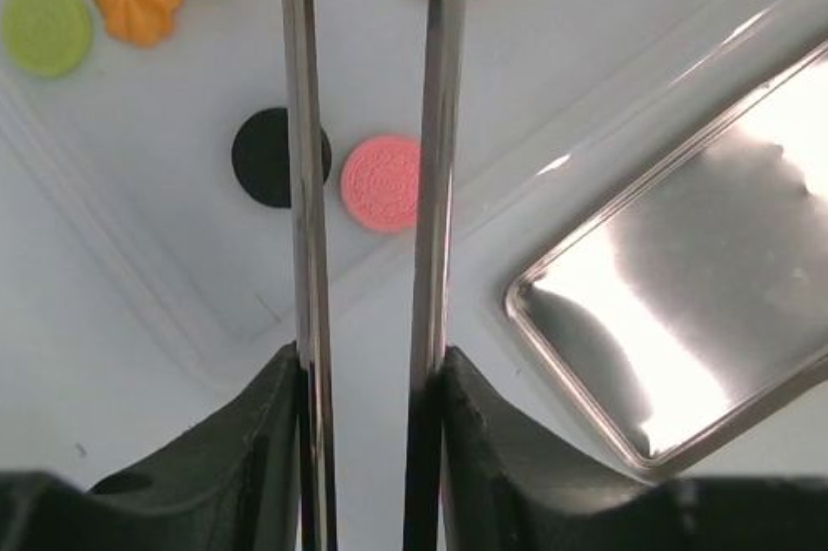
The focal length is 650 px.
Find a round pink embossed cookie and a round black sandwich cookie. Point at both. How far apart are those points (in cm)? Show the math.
Round pink embossed cookie: pixel (380, 177), depth ≈ 29.9 cm
Round black sandwich cookie: pixel (262, 140), depth ≈ 29.7 cm
Offset in the image plane ≈ 5.7 cm
Depth offset = 29.9 − 29.7 = 0.2 cm
Distance = √(offset in the image plane² + depth offset²) = √(5.7² + 0.2²) = 5.7 cm
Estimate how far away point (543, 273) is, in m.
0.30
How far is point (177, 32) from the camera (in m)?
0.31
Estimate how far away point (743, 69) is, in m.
0.28
